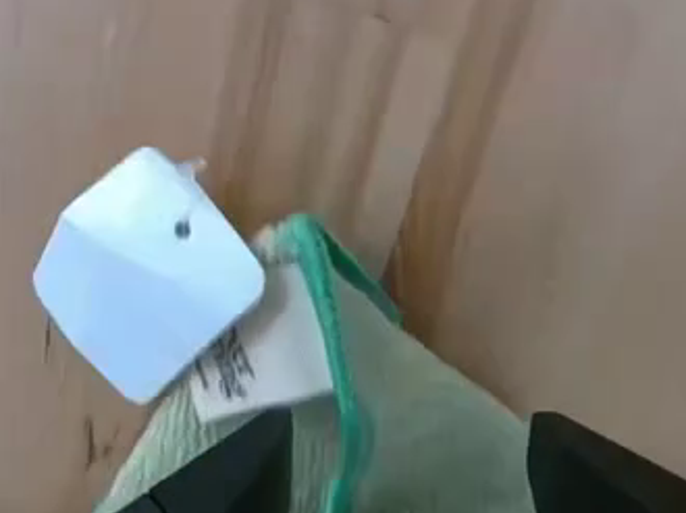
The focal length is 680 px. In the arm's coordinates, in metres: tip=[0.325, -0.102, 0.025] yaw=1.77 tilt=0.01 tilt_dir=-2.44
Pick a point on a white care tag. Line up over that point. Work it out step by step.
White care tag: pixel (262, 370)
Where the gripper would land: (417, 393)
Gap right in the picture ≈ -0.027 m
Gap up in the picture ≈ 0.008 m
Picture right, in the arm's axes = (cos(yaw), sin(yaw)) = (cos(1.77), sin(1.77)) = (-0.198, 0.980)
Picture up, in the arm's axes = (-sin(yaw), cos(yaw)) = (-0.980, -0.198)
Move = gap right × picture right + gap up × picture up = -0.027 × (-0.198, 0.980) + 0.008 × (-0.980, -0.198) = (-0.002, -0.028) m
New position = tip + move = (0.325, -0.102) + (-0.002, -0.028) = (0.323, -0.130) m
Distance to move = √((-0.002)² + (-0.028)²) = 0.028 m
Already lined up (within 0.02 m)? 0.028 ≥ 0.02, so no
